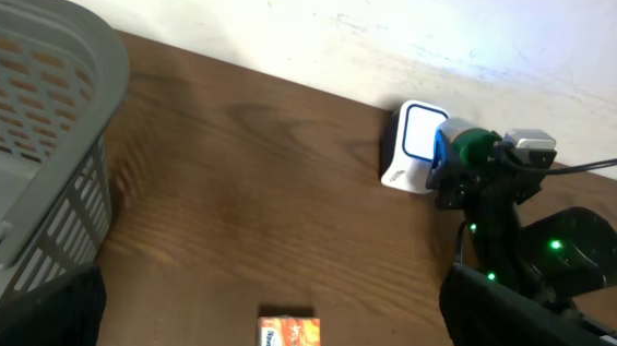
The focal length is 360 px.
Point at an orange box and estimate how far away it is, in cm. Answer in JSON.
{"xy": [291, 335], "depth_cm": 40.3}
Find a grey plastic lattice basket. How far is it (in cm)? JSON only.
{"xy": [23, 70], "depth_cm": 31.4}
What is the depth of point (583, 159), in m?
0.66
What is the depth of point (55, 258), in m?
0.29
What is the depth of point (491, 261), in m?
0.38
